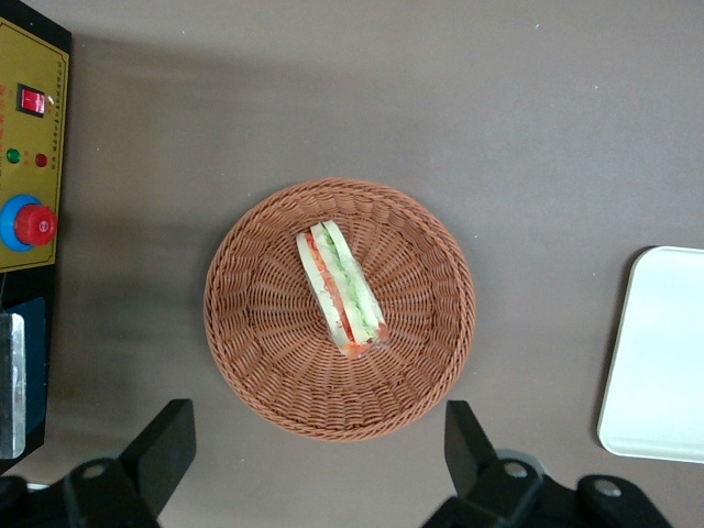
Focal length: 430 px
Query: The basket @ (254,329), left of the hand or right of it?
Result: left
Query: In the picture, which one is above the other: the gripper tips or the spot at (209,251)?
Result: the spot at (209,251)
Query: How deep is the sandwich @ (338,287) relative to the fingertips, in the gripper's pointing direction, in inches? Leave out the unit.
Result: 10.4
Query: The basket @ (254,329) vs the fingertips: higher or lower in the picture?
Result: higher
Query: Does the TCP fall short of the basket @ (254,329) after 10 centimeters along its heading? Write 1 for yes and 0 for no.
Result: 1
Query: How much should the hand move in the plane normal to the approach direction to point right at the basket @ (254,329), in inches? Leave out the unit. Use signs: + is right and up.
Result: [-4.2, -3.0]
